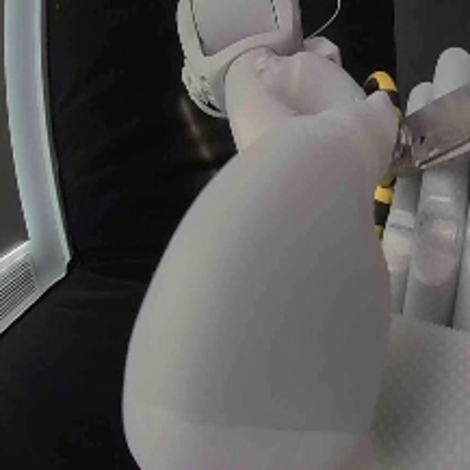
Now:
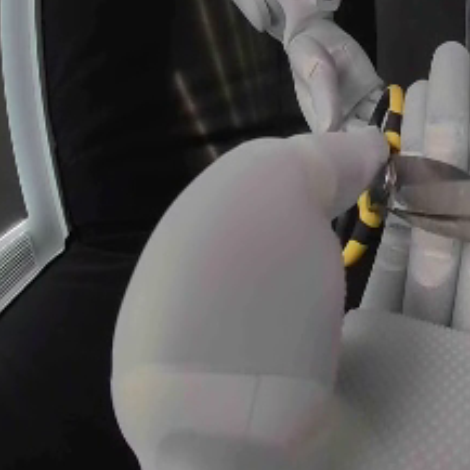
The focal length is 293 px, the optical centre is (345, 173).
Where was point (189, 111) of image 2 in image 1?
[194, 136]
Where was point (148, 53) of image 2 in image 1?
[153, 75]
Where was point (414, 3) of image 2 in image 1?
[444, 11]
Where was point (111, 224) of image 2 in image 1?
[114, 250]
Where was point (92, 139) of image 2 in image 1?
[94, 163]
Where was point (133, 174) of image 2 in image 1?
[136, 199]
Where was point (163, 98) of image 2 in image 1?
[169, 122]
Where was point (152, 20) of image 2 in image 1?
[158, 41]
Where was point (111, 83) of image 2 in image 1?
[115, 105]
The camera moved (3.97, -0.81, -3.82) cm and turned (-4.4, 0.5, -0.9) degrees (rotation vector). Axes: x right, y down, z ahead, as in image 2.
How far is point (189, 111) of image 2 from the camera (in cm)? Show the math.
In image 1: (194, 136)
Lens distortion: too large to triangulate
Depth ≈ 124.4 cm
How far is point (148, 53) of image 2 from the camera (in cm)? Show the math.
In image 1: (153, 75)
Lens distortion: too large to triangulate
Depth ≈ 110.6 cm
